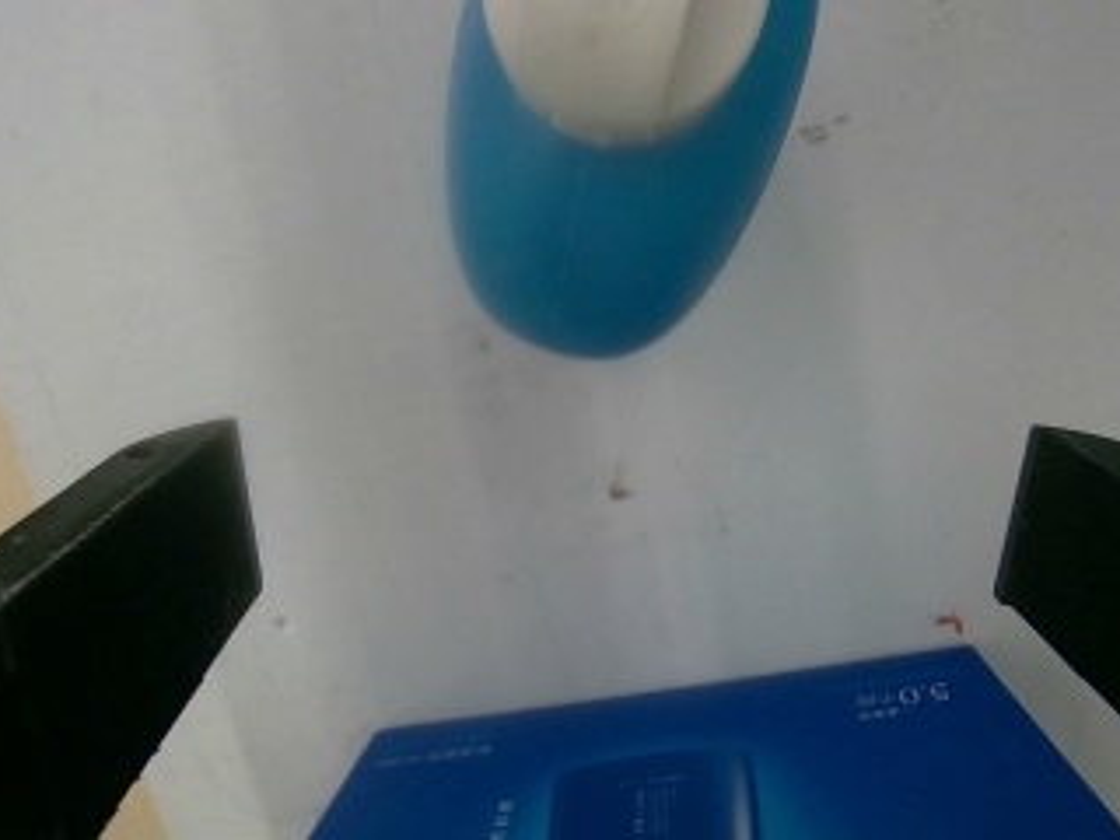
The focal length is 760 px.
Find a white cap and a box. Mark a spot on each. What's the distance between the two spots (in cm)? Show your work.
White cap: pixel (624, 64), depth ≈ 8.5 cm
Box: pixel (887, 747), depth ≈ 24.4 cm
Gap in the image plane ≈ 17.7 cm
Depth gap = 24.4 - 8.5 = 15.9 cm
Total distance = √(gap in the image plane² + depth gap²) = √(17.7² + 15.9²) = 23.8 cm
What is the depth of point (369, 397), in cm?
29.5
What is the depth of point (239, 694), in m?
0.330
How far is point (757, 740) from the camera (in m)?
0.262
